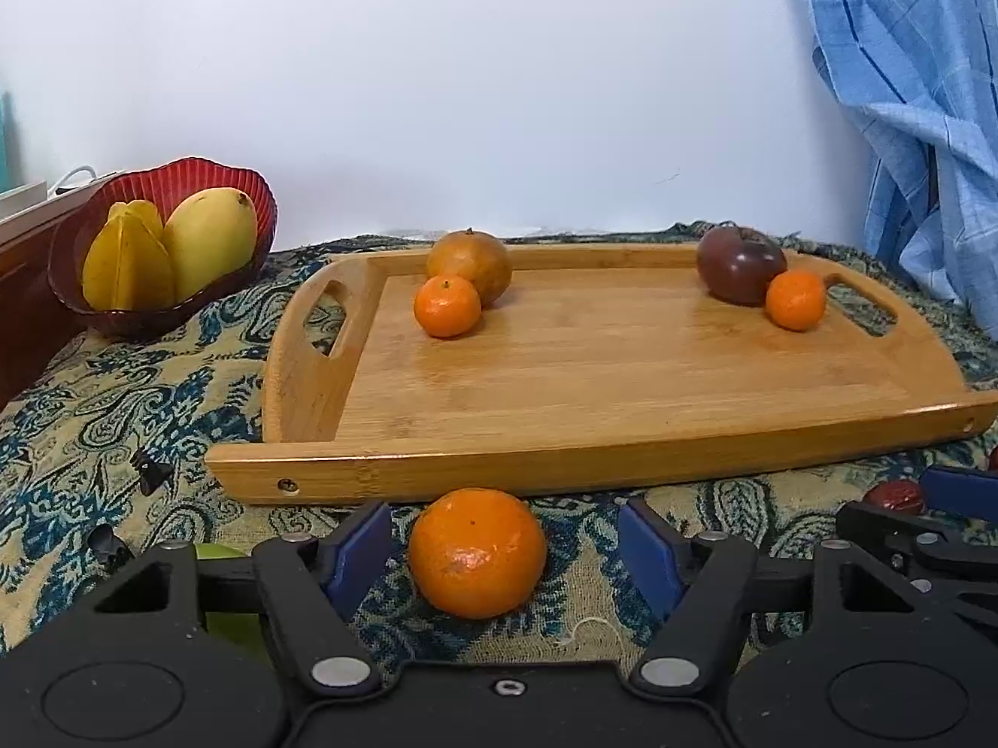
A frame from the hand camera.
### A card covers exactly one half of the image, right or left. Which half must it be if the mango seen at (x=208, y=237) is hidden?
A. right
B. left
B

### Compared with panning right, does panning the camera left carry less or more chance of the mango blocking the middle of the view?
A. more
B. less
A

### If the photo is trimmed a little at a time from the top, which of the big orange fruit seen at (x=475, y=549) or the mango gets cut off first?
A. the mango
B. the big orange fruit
A

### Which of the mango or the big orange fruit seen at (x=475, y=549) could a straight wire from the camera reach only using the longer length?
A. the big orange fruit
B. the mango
B

